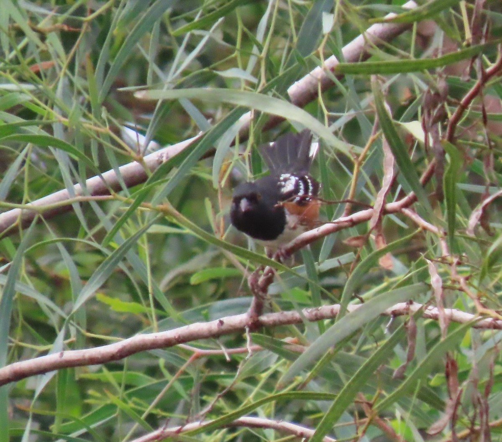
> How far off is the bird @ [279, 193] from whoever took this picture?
about 0.904 metres
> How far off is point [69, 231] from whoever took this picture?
about 1.060 metres
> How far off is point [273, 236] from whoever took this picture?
about 0.846 metres
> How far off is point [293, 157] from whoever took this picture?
about 0.997 metres
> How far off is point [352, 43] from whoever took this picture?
about 0.852 metres
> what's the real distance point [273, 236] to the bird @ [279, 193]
about 0.067 metres
